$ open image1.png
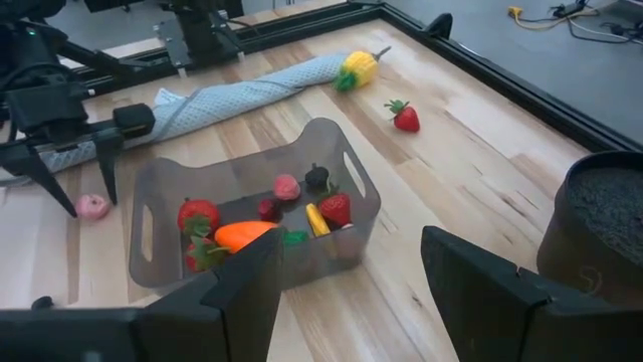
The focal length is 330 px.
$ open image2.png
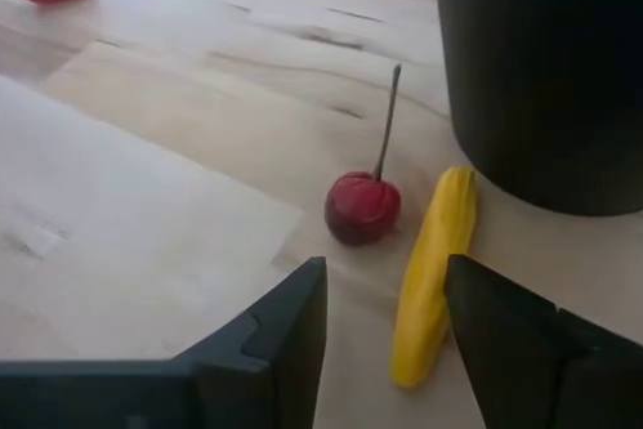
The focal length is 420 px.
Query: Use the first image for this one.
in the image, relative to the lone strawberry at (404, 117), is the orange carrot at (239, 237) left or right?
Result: Left.
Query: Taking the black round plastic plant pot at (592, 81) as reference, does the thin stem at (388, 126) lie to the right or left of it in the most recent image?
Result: Left.
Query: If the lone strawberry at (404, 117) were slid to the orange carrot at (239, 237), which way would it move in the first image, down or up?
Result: Down.
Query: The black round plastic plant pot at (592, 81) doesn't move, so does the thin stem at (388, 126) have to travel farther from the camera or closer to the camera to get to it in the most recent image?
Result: Closer.
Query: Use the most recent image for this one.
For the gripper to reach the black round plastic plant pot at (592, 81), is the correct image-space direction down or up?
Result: Up.
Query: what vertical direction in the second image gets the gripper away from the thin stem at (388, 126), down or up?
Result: Down.
